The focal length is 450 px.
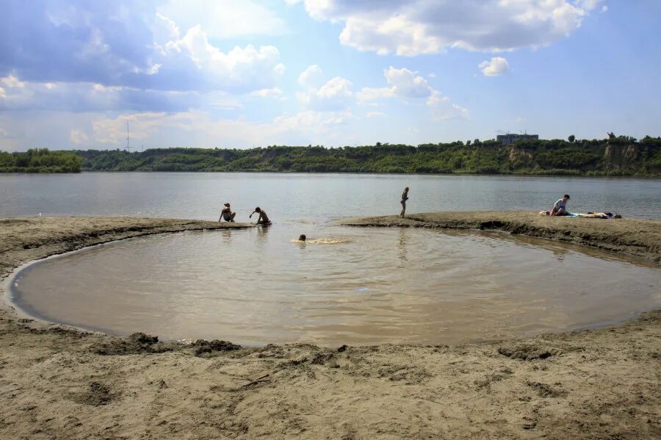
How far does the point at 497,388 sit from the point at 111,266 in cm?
1230

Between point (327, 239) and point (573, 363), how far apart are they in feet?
43.9

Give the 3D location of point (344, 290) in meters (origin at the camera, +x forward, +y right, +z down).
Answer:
(11.31, 0.34, 1.76)

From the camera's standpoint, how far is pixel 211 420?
484 cm

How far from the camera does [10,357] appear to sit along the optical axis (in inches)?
256

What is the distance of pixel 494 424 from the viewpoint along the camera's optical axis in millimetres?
4715

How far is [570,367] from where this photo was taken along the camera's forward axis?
6211mm

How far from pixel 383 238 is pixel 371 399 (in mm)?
15118

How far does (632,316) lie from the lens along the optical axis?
9508 mm

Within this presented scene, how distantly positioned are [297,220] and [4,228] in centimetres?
1569

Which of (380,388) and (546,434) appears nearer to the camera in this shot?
(546,434)

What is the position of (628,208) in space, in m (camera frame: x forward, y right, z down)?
(36.38, 23.93, -0.89)

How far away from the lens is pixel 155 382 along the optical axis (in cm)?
571

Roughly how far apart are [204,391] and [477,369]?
11.8 feet

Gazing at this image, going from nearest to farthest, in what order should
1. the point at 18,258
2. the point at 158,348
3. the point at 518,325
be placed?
the point at 158,348, the point at 518,325, the point at 18,258

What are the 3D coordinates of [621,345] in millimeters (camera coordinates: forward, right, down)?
(7188, 4624, 1994)

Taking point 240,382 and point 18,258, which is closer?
point 240,382

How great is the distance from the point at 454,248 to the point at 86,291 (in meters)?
12.5

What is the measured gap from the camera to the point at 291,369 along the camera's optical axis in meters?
6.21

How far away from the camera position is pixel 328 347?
7.63 metres

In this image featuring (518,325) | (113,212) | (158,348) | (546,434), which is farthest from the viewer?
(113,212)

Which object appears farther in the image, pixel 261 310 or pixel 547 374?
pixel 261 310

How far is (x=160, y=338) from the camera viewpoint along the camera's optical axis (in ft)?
26.9
